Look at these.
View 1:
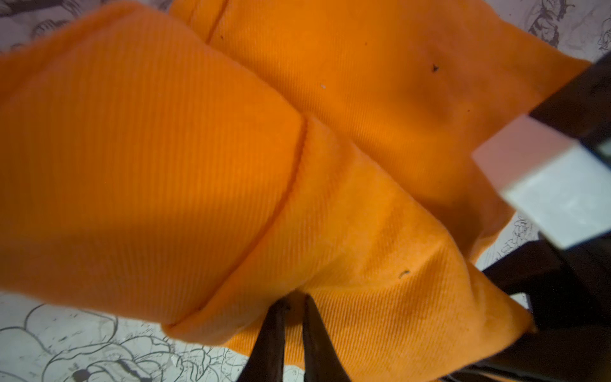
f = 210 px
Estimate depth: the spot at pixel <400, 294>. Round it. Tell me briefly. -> It's about 4 in away.
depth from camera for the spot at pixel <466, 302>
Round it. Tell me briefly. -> Approximately 4 in.
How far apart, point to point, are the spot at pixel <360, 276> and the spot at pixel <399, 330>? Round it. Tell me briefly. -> roughly 1 in
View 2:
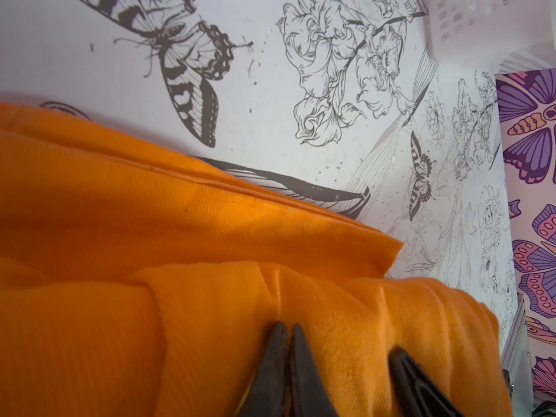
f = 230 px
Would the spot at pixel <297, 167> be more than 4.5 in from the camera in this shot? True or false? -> True
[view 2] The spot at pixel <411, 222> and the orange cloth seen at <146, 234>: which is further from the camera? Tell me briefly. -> I'd go with the spot at pixel <411, 222>.
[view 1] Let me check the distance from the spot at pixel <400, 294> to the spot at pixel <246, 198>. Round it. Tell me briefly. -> It's about 3 in.
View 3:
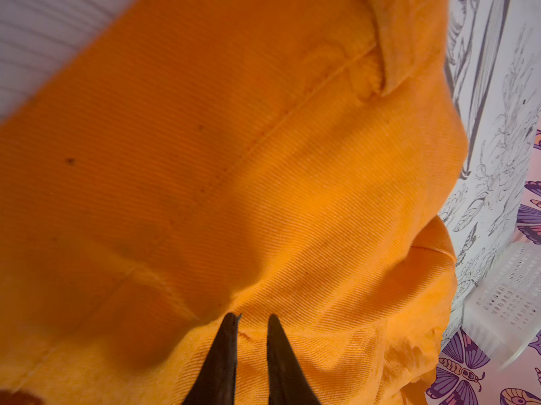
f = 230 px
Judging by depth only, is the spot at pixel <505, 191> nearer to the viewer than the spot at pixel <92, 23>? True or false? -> False
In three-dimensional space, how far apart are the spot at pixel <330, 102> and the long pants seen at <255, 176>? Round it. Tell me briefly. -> Best guess: 1 in.
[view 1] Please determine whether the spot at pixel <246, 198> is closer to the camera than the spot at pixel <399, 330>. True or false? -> True
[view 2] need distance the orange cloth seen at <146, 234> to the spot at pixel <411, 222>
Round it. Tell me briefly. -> I get 10 in.
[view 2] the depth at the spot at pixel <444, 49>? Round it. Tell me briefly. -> Its depth is about 10 in.
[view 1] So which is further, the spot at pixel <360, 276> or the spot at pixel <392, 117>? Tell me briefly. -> That would be the spot at pixel <392, 117>.
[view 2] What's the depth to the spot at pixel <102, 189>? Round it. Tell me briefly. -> The spot at pixel <102, 189> sits about 4 in away.
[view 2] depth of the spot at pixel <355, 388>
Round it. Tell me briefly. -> About 4 in.
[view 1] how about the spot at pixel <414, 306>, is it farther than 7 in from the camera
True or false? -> False
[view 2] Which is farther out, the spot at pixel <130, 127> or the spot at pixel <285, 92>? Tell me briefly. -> Looks like the spot at pixel <285, 92>.
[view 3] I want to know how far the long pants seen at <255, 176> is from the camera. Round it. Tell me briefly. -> It's roughly 3 in from the lens.
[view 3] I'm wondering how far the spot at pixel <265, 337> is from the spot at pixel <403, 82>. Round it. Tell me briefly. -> Close to 5 in.
